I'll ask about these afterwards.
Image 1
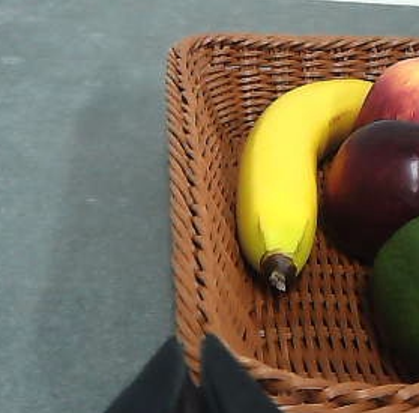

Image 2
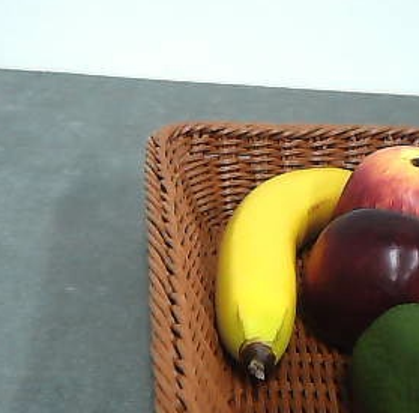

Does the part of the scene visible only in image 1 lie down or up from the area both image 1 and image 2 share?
down

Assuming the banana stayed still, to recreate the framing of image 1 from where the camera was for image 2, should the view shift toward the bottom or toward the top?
toward the bottom

